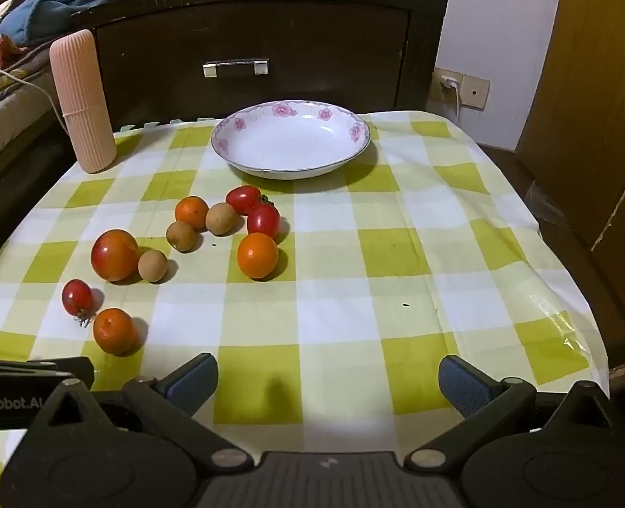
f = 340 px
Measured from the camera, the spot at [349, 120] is 411 millimeters away.
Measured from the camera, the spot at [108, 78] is 413 millimeters away.
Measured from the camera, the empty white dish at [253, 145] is 402 millimeters away.
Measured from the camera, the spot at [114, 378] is 199 millimeters away.
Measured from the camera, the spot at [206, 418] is 187 millimeters away.
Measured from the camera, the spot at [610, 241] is 508 millimeters away.
